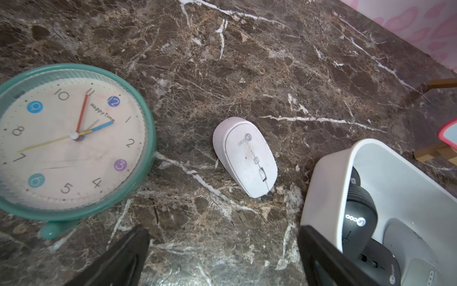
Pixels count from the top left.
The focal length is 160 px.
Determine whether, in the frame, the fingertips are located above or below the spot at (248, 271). In the frame, the fingertips are above the spot at (248, 271).
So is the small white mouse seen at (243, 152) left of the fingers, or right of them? The small white mouse seen at (243, 152)? right.
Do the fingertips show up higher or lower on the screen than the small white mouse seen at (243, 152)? The fingertips are lower in the photo.
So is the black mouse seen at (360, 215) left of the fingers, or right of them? The black mouse seen at (360, 215)? right.
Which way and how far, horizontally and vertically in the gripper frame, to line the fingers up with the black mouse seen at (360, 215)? Go 14.8 centimeters right and 5.4 centimeters down.
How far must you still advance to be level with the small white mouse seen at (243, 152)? Roughly 9.5 centimeters ahead of the tips.
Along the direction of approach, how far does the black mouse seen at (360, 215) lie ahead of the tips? 5.8 centimeters or so.
